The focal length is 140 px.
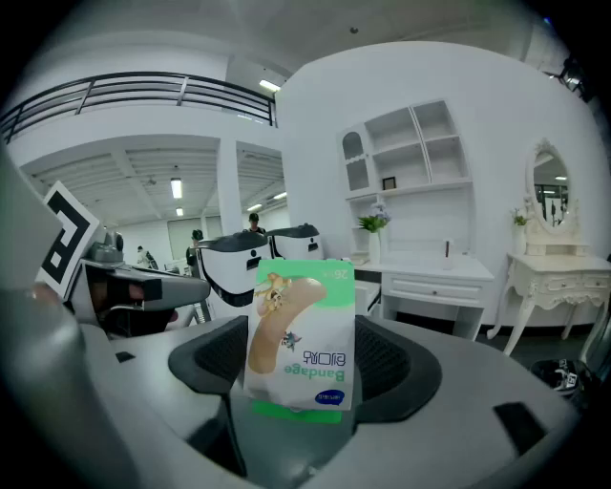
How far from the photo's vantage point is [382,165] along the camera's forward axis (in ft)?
3.756

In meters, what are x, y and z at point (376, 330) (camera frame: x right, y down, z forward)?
(0.036, 0.043, 0.061)

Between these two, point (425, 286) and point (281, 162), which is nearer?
point (425, 286)

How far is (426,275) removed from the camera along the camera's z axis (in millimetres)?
613

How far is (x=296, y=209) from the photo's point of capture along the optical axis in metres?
2.060

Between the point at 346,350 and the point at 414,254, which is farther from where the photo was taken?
the point at 414,254

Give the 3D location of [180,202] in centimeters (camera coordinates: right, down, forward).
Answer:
(-379.6, -130.3, 354.9)

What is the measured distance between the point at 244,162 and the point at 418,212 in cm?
290.6

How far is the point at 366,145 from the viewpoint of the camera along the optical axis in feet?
3.277

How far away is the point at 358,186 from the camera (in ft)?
3.702

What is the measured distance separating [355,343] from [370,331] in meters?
0.020

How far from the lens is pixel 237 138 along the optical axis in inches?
60.88

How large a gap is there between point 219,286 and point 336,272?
1.039m

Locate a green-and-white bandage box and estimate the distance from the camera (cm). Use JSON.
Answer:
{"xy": [300, 334], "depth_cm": 7.5}

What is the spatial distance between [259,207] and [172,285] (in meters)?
5.600

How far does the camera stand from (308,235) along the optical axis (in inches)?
57.18

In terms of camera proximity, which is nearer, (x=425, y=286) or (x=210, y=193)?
(x=425, y=286)

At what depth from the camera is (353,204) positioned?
50.86 inches
